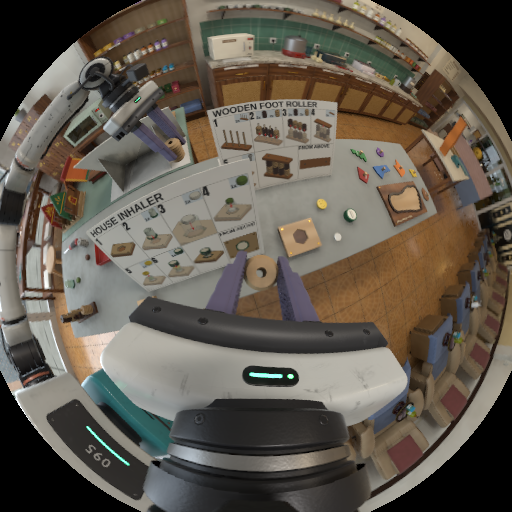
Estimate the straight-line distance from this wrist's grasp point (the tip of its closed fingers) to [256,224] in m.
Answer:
0.237

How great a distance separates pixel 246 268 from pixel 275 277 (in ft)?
0.107

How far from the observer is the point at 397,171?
0.628 m

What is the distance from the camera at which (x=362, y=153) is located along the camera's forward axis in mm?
618

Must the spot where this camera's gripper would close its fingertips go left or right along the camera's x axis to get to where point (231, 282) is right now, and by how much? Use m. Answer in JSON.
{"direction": "left", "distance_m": 0.025}

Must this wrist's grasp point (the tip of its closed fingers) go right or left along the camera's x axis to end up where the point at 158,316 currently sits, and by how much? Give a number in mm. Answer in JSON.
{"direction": "left", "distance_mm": 51}

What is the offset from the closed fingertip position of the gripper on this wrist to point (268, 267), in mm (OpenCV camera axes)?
(7, 4, -28)

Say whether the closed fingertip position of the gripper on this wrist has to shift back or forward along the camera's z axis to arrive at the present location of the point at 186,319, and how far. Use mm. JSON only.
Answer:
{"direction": "back", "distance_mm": 141}

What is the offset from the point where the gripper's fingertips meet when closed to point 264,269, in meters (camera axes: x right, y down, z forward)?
(0.003, 0.007, -0.018)

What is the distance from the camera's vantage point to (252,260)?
0.181 metres

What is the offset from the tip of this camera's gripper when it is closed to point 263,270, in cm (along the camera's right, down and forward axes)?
(0.2, 0.9, -0.2)

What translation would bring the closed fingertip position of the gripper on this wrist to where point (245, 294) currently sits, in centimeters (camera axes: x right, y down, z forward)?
(-3.9, 11.0, 30.3)

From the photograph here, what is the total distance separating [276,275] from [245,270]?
34mm

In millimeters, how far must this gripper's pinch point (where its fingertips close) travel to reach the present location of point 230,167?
206

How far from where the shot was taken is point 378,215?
1.888 ft

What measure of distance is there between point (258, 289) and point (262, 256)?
0.119 feet

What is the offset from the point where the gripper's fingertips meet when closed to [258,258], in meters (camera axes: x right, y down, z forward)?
(-0.004, -0.006, -0.027)

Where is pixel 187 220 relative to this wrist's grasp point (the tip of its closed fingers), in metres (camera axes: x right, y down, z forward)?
(-0.160, -0.088, 0.144)

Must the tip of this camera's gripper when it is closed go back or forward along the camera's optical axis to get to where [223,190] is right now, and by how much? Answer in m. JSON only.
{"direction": "forward", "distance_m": 0.119}

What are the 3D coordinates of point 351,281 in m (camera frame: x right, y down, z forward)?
(0.856, 0.228, 1.337)
